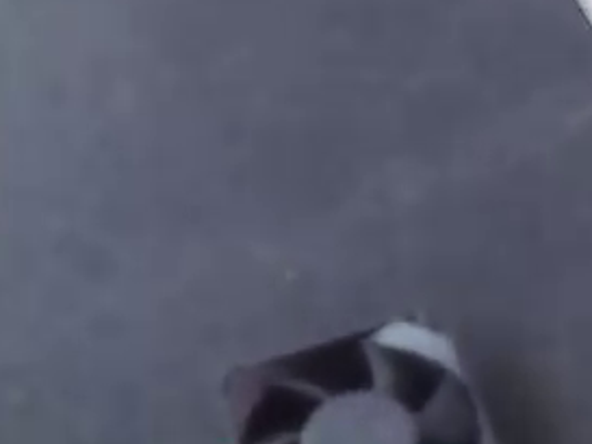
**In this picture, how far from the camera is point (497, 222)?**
53.4 centimeters.

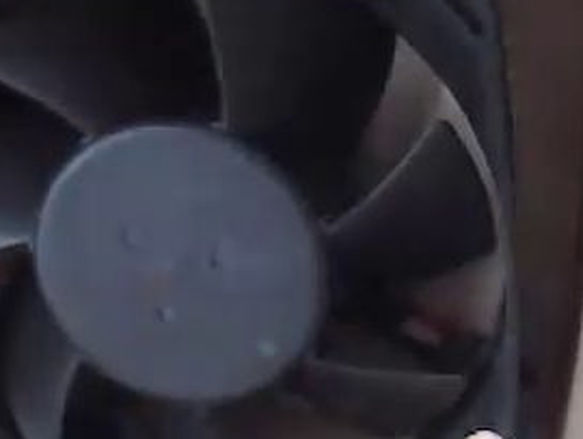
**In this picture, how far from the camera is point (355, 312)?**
18.4 centimeters.

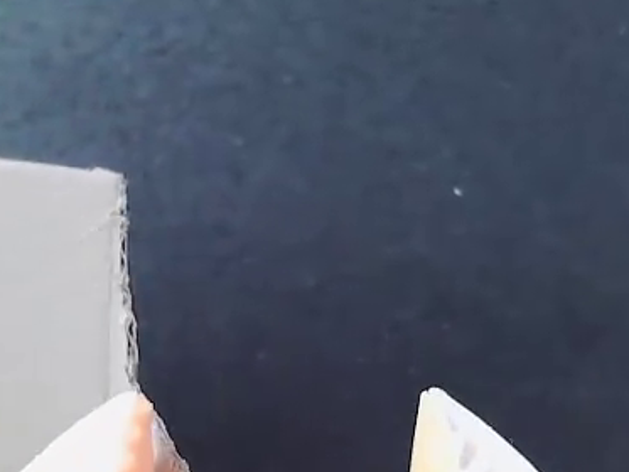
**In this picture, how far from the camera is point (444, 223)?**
27.8 centimeters.

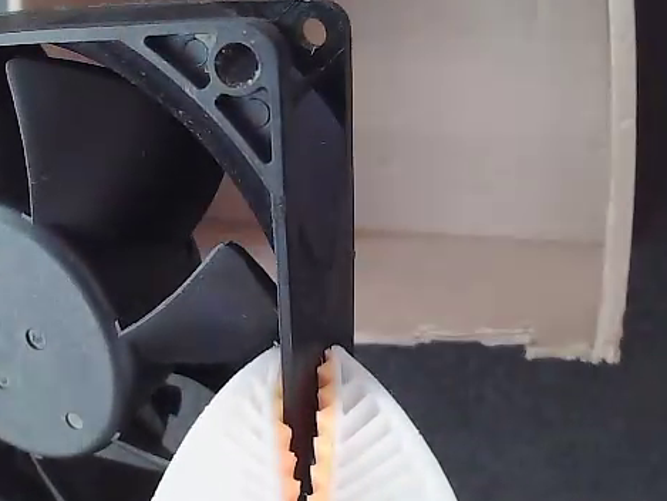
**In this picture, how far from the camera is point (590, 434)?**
27.4 centimeters.

